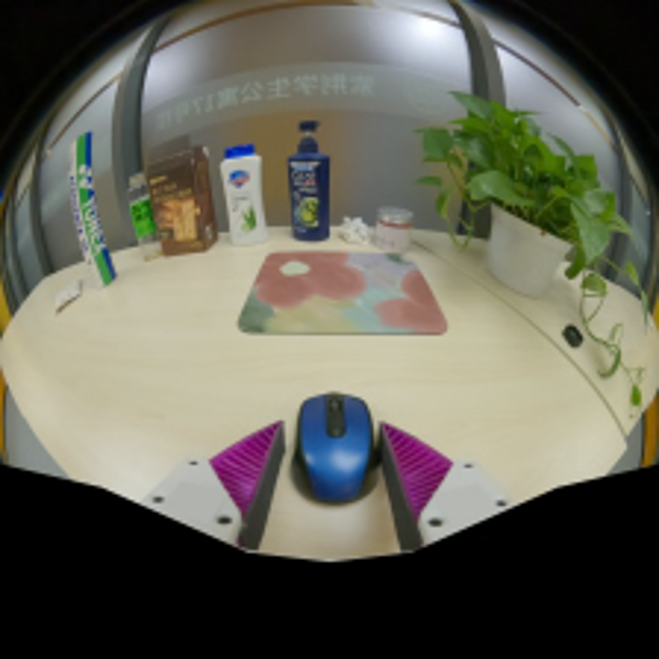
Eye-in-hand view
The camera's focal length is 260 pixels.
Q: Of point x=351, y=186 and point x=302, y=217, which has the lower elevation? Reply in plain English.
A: Point x=302, y=217 is lower.
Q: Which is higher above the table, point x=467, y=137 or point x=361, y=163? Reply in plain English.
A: Point x=467, y=137 is higher.
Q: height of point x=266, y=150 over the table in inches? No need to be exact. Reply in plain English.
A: It's 7 in up.
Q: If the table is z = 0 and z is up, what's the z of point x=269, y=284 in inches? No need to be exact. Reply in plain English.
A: Its height is 0 in.
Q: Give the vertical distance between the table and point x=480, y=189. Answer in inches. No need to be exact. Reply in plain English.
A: It's 7 in up.
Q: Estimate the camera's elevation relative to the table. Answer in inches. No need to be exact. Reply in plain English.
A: It's 8 in up.
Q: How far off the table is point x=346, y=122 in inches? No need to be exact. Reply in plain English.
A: It's 10 in up.
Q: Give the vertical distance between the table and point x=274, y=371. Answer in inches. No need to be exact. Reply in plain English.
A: It's 0 in up.
